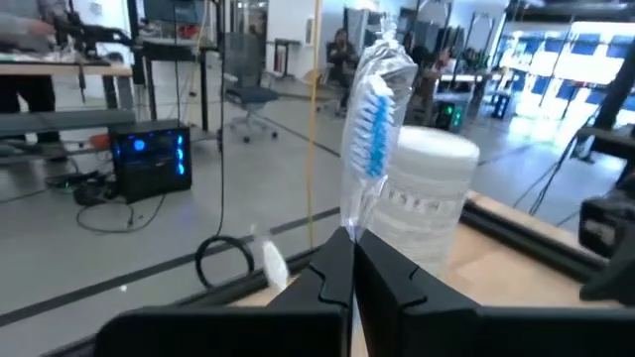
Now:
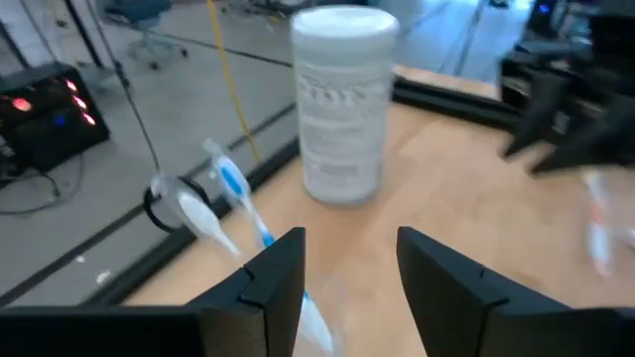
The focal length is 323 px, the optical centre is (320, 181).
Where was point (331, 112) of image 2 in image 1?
[404, 214]
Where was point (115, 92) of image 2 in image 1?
[209, 153]
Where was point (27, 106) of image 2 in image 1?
[141, 147]
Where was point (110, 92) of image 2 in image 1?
[205, 151]
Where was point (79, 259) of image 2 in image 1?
[122, 288]
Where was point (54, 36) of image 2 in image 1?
[184, 101]
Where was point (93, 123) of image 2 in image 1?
[183, 173]
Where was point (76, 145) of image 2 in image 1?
[163, 187]
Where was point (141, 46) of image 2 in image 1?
[242, 121]
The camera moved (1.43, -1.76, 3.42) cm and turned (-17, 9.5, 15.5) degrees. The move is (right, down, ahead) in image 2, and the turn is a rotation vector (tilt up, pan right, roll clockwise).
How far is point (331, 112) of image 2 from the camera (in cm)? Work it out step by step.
Match in image 1: (404, 214)
Lens distortion: small
Corrected for the turn = (404, 214) rotated by (17, -9.5, -15.5) degrees = (343, 102)
Disparity in x = 343 − 331 = 12 px
Pixels from centre = 343 − 320 = 23 px
Depth = (focal length × move right − pixels from centre × move ahead) ÷ disparity = (323 × 1.43 − 23 × 3.42) ÷ 12 = (461.89 − 78.66) ÷ 12 = 383.23 ÷ 12 = 31.9 cm
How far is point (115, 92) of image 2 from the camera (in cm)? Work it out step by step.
Match in image 1: (209, 153)
Lens distortion: small
Corrected for the turn = (209, 153) rotated by (17, -9.5, -15.5) degrees = (118, 90)
Disparity in x = 118 − 115 = 3 px, too small to triangulate
Estimated depth ≈ 266.1 cm
